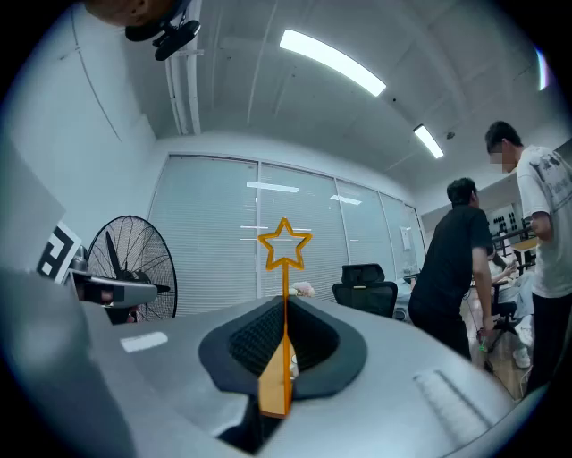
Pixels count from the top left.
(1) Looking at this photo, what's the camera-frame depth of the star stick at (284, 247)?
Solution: 1.36 m.
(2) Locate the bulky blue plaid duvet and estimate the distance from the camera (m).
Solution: I can't tell, because I don't see any bulky blue plaid duvet.
